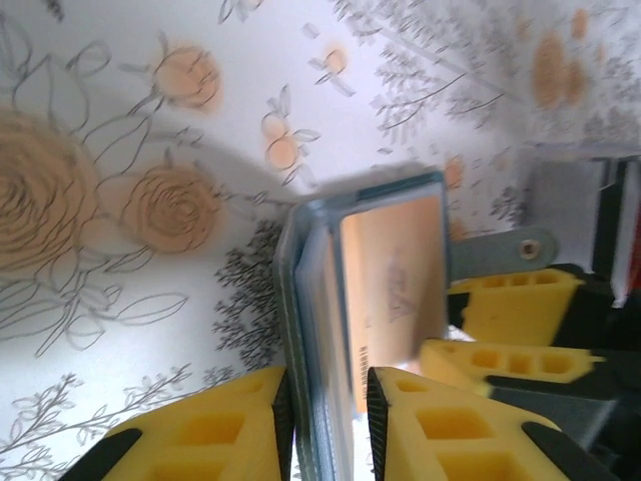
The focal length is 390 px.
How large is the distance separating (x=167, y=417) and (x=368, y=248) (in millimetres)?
99

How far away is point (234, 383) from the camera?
79 mm

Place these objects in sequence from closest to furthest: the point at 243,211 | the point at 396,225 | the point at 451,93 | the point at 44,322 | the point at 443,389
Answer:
the point at 443,389 < the point at 44,322 < the point at 243,211 < the point at 396,225 < the point at 451,93

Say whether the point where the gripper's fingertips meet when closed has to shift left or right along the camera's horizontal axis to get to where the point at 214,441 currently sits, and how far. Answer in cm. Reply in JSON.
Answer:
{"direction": "left", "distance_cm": 2.2}

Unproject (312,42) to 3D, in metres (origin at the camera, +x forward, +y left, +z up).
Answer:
(0.141, 0.004, 0.072)

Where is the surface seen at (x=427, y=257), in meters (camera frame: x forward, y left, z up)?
(0.175, -0.046, -0.007)

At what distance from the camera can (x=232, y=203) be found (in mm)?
131

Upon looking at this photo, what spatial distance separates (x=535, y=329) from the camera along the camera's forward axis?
0.189 meters

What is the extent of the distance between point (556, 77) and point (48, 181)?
295 millimetres

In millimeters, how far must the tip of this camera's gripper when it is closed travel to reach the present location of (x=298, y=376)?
9

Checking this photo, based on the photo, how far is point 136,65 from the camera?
0.351 ft

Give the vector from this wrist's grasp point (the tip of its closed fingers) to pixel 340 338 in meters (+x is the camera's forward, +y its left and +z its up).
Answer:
(0.046, -0.004, 0.000)

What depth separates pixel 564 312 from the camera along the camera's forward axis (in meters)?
0.180

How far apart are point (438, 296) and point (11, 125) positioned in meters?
0.168

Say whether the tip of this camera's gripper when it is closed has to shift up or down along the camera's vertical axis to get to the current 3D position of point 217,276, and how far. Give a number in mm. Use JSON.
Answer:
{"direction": "up", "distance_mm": 23}

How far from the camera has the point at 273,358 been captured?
0.150 metres

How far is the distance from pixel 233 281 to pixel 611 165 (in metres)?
0.233

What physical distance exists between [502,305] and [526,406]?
6.7 centimetres

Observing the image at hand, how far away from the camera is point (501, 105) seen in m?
0.223

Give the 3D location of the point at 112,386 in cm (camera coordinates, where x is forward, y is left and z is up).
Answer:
(11.5, 6.3, -4.3)

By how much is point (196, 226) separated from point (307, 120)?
56 millimetres

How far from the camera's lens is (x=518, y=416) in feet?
0.212

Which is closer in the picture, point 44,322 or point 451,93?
point 44,322

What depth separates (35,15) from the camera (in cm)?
9.3

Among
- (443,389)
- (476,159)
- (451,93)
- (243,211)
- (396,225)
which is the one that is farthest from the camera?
(476,159)

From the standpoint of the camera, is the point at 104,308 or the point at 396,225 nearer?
the point at 104,308
